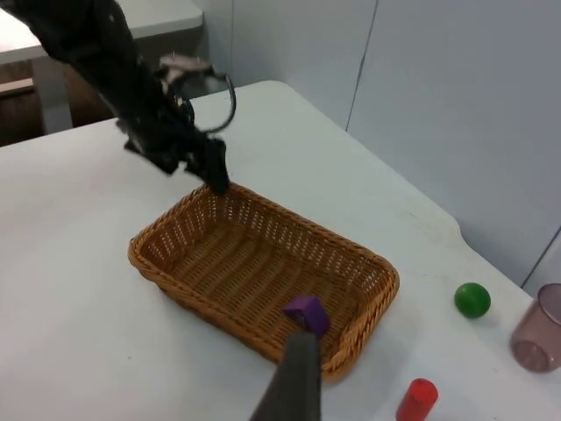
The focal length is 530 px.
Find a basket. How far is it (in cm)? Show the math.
Pixel: (232, 256)
Edges: (154, 222), (371, 331)
Size in pixels = sqrt((371 - 154)**2 + (331 - 222)**2) = 243 px
Actual size ~ 29.9 cm
Depth = focal length * actual size / size in pixels = 530 * 29.9 / 243 = 65.2 cm
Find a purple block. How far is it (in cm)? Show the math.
Pixel: (304, 310)
Edges: (293, 300), (329, 326)
Size in pixels = sqrt((329 - 293)**2 + (326 - 300)**2) = 44 px
Actual size ~ 5.4 cm
Depth = focal length * actual size / size in pixels = 530 * 5.4 / 44 = 65.0 cm
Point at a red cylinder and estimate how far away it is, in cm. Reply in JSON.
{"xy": [422, 395], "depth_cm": 54.6}
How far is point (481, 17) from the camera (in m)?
0.710
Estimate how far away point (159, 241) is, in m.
0.675
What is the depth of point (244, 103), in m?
1.028
